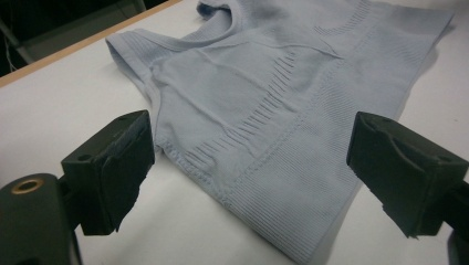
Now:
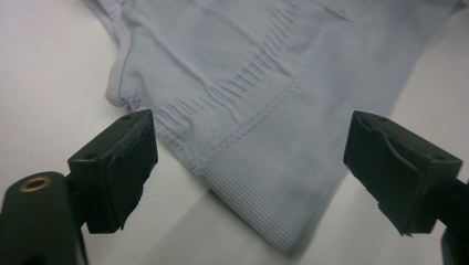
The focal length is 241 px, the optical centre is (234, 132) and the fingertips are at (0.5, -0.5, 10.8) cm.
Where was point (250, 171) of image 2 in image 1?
[268, 196]
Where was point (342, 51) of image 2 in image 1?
[339, 85]
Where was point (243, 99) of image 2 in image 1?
[257, 136]
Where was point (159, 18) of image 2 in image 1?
[182, 77]
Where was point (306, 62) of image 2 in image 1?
[309, 98]
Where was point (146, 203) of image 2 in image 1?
[182, 232]
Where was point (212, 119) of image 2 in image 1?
[232, 155]
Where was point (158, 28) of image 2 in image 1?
[182, 85]
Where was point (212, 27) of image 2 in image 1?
[226, 79]
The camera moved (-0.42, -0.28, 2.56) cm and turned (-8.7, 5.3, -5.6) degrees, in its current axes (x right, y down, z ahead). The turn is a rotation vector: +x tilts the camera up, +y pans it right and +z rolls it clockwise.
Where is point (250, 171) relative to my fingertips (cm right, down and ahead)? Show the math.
Same point in image 1: (268, 196)
Lens distortion: small
Without the rotation = (268, 196) rotated by (8.7, -5.3, 5.6) degrees = (240, 160)
Shift in y = 160 - 171 = -11 px
Pixels from centre = 160 - 132 = 28 px
Depth = (focal length × move down - pixels from centre × move ahead) / shift = (241 × (-0.28) - 28 × 2.56) / (-11) = (-67.48 - 71.68) / (-11) = -139.16 / (-11) = 12.7 cm
Right of the camera = (x - centre x) × depth / focal length = (250 - 234) × 12.7 / 241 = 0.8 cm
Down from the camera = (y - centre y) × depth / focal length = (171 - 132) × 12.7 / 241 = 2.1 cm
From the fingertips = (right, down, depth) - fingertips = (0.8, 2.1, 12.7) - (0.5, -0.5, 10.8) = (0.3, 2.6, 1.9) cm
Would closing now pinch that exact spot? no
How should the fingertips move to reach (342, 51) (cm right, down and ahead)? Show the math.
Same point in image 1: (339, 85)
Lens distortion: small
Without the rotation = (339, 85) rotated by (8.7, -5.3, 5.6) degrees = (323, 58)
Shift in x = 323 - 342 = -19 px
Pixels from centre = 323 - 234 = 89 px
Depth = (focal length × move right - pixels from centre × move ahead) / shift = (241 × (-0.42) - 89 × 2.56) / (-19) = (-101.22 - 227.84) / (-19) = -329.06 / (-19) = 17.3 cm
Right of the camera = (x - centre x) × depth / focal length = (342 - 234) × 17.3 / 241 = 7.8 cm
Down from the camera = (y - centre y) × depth / focal length = (51 - 132) × 17.3 / 241 = -5.8 cm
From the fingertips = (right, down, depth) - fingertips = (7.8, -5.8, 17.3) - (0.5, -0.5, 10.8) = (7.3, -5.3, 6.5) cm
Would closing now pinch that exact spot? no
